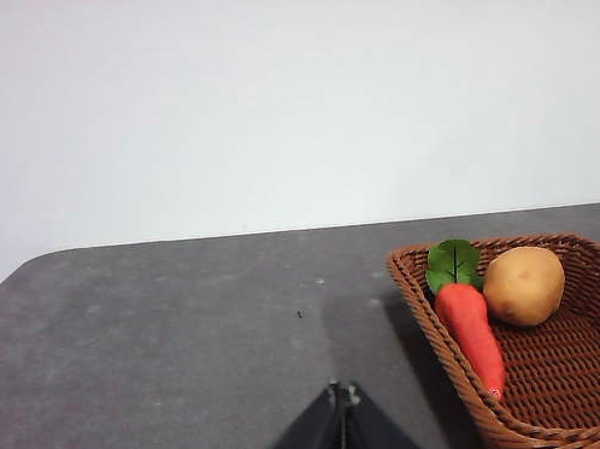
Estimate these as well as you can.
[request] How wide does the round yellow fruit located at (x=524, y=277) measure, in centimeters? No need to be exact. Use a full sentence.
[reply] The span of the round yellow fruit located at (x=524, y=277) from edge to edge is 6 cm.
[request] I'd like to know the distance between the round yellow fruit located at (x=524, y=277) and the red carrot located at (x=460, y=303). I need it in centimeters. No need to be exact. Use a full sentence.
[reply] The straight-line distance between the round yellow fruit located at (x=524, y=277) and the red carrot located at (x=460, y=303) is 6 cm.
